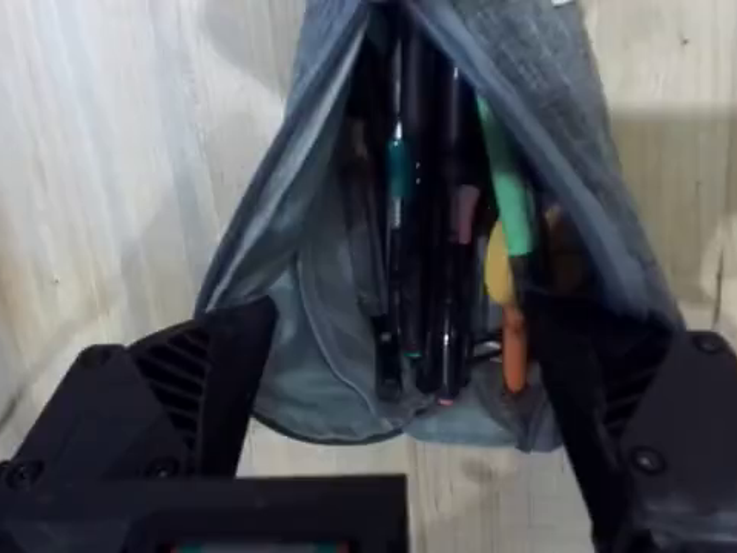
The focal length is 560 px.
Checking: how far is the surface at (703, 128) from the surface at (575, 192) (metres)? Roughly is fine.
~0.07 metres

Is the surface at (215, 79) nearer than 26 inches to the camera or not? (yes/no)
yes

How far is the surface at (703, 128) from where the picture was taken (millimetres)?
198 millimetres.

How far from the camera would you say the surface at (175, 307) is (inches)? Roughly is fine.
It's 12 inches away.

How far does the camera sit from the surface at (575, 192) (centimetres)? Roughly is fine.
It's roughly 17 centimetres from the lens.

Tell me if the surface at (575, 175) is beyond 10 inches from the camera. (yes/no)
no

